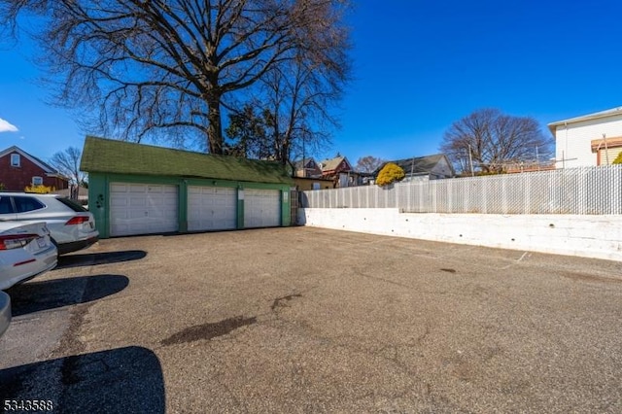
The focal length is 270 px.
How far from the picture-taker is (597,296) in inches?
164

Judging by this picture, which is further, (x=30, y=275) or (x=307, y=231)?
(x=307, y=231)

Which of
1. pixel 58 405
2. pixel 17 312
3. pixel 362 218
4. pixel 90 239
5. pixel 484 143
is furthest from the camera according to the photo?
pixel 484 143

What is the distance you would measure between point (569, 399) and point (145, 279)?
585 centimetres

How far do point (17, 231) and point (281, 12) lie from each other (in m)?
14.8

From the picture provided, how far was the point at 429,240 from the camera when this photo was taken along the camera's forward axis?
10336 millimetres

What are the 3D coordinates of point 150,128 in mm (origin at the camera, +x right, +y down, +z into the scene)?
(-9769, -4752, 16141)

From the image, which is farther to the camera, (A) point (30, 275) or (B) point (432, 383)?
(A) point (30, 275)

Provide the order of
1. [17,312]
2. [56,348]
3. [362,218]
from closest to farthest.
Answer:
[56,348], [17,312], [362,218]

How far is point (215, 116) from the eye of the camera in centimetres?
1758

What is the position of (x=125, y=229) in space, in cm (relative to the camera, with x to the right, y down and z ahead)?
(-777, 96, 1115)

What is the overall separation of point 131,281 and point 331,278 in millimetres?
3704

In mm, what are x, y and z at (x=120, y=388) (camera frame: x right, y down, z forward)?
(-1462, 1388, 2035)

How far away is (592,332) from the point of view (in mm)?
2959

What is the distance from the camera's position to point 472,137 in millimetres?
33875

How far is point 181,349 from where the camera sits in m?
2.61

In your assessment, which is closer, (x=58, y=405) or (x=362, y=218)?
(x=58, y=405)

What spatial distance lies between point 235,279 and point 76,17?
15241 millimetres

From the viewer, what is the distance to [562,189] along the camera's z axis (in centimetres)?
760

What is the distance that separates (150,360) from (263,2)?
54.6 ft

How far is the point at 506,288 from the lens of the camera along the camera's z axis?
15.1 ft

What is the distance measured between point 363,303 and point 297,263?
2756 mm

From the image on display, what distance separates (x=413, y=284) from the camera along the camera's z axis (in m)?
4.80
